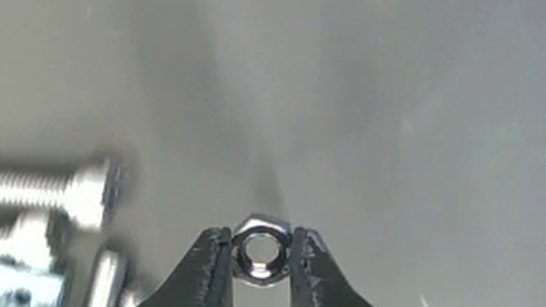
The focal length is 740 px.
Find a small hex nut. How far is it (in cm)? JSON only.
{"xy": [260, 273], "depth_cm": 15.2}
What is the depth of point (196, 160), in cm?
16.4
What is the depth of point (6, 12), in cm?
15.8
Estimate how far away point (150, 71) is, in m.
0.160
